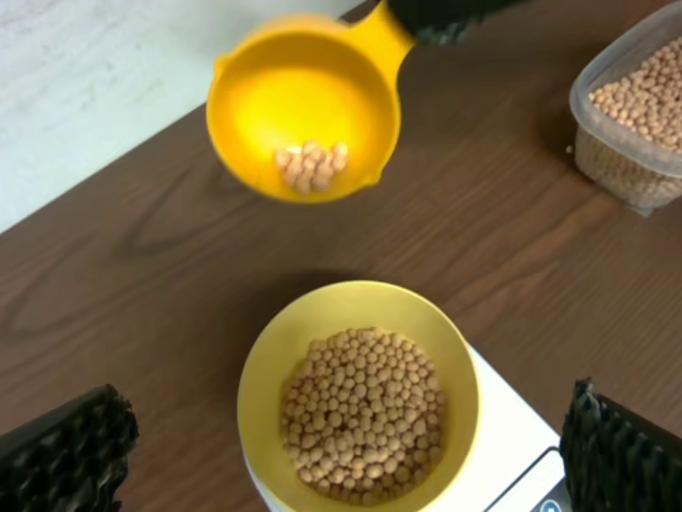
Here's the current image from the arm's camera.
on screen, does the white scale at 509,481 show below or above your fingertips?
Below.

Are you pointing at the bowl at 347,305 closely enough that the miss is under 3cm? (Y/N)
N.

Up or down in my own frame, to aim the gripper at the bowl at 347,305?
down

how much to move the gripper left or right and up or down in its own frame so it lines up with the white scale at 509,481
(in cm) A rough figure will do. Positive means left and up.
[-9, -15]

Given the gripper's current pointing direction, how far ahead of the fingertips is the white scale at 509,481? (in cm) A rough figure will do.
10

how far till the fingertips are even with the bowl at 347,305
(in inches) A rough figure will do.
6

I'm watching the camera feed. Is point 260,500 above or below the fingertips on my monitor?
Below.

